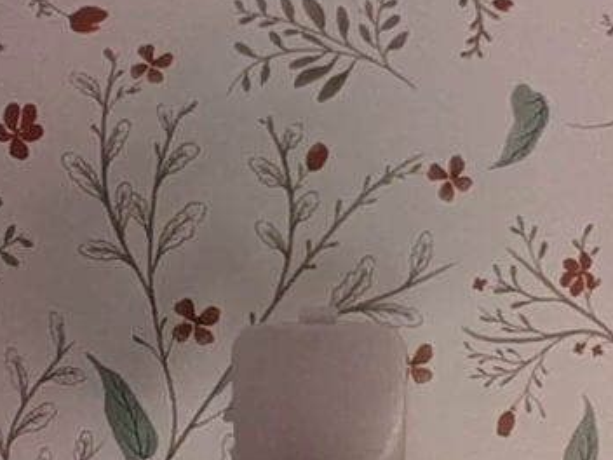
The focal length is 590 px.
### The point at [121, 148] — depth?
0.165 metres.

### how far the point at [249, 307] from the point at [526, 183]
0.088 metres.

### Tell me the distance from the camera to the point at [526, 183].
0.166 metres.

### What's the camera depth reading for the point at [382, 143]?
0.166 metres.

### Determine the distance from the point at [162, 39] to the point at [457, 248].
0.105 metres.

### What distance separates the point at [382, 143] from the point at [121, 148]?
0.075 metres.

